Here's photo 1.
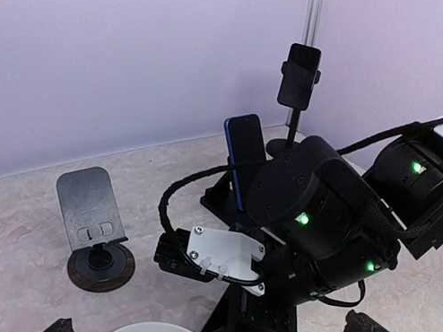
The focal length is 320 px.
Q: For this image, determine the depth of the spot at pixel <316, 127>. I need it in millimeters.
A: 983
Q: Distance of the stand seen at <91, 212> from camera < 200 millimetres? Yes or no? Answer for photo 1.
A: no
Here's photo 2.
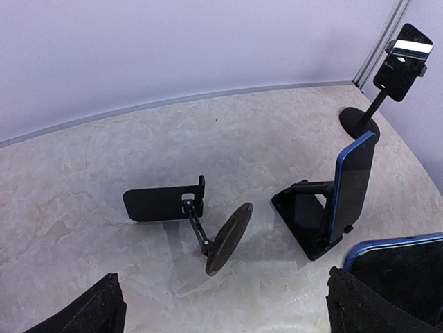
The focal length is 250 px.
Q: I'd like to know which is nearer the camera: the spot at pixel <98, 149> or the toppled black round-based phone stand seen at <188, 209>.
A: toppled black round-based phone stand seen at <188, 209>
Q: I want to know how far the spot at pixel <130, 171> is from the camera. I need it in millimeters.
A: 348
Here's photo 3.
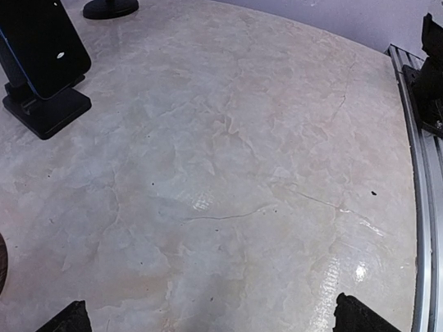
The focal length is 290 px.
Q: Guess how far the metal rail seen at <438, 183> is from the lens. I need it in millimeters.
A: 274
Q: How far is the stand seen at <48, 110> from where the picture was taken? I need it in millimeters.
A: 273
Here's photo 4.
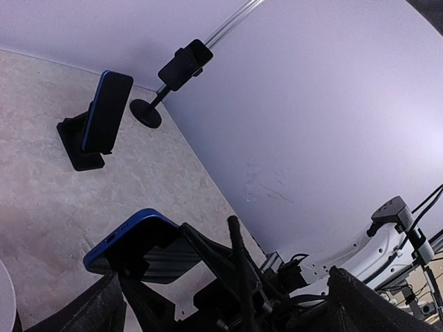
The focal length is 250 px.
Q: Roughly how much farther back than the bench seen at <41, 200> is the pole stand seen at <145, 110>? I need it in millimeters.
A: 399
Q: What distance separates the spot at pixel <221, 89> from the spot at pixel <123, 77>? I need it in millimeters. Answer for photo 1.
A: 273
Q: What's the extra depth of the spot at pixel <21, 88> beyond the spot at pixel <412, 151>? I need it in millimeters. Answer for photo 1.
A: 305
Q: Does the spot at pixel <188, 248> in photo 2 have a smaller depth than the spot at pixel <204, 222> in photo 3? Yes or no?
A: no
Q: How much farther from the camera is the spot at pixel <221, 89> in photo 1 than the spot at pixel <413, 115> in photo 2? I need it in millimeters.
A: 267
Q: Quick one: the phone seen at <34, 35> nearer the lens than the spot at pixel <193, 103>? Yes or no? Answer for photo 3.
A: yes
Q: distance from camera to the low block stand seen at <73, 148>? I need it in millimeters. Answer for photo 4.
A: 396
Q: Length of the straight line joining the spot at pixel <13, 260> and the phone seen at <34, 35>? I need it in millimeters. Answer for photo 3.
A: 199
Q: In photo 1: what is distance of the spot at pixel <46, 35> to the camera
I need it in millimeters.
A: 504
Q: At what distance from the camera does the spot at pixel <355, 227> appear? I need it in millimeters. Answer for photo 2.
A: 354
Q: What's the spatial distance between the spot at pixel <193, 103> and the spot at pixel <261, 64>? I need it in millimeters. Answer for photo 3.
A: 135
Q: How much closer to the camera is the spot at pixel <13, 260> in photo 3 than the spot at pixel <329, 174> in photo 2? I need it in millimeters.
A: 239
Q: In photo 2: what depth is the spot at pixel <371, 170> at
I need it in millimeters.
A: 439
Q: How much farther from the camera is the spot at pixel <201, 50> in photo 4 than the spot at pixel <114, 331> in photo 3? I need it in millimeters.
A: 429
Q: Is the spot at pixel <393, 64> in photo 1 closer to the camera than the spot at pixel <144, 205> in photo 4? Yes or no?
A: no
